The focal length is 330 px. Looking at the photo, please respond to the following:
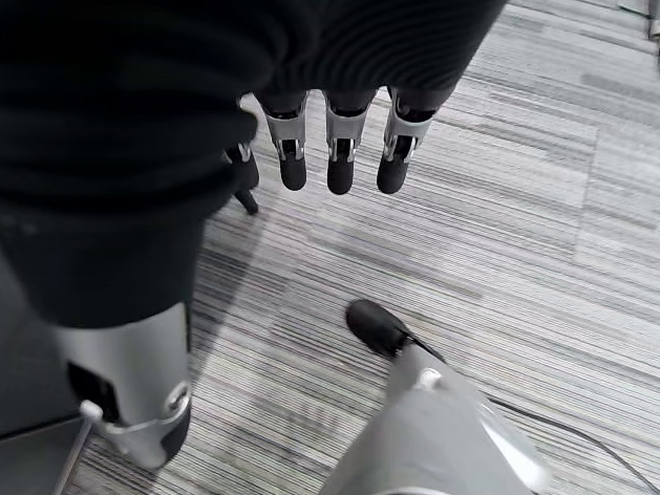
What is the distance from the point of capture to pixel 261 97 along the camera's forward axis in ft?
0.397

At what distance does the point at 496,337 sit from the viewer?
576mm

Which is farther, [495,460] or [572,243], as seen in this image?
[572,243]

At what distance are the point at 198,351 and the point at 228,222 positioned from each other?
251 mm

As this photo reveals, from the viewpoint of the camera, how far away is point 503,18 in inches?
30.50

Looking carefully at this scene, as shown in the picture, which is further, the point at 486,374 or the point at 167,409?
the point at 486,374

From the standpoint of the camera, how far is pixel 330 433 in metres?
0.534

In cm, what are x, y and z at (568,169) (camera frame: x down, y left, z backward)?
(-14.8, -45.4, -66.4)

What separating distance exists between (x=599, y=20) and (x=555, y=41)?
0.122 metres

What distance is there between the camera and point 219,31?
4.9 cm

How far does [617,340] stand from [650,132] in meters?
0.422

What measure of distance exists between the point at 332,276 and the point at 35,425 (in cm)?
44.4

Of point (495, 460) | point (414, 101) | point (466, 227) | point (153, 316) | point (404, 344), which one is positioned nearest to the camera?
point (153, 316)

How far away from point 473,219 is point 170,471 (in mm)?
692

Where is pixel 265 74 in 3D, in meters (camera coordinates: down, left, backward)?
(-0.032, 0.012, -0.063)

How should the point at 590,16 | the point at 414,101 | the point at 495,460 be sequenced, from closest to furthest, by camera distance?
the point at 414,101 < the point at 495,460 < the point at 590,16

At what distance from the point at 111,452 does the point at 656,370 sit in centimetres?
91.6

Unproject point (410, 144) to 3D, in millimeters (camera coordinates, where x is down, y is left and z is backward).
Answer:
(-46, -36, -153)

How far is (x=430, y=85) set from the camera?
0.087 meters

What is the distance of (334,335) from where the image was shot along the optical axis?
22.95 inches

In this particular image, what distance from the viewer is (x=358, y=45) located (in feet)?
0.233

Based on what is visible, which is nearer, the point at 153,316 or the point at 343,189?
the point at 153,316

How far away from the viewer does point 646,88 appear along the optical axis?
71.0 cm
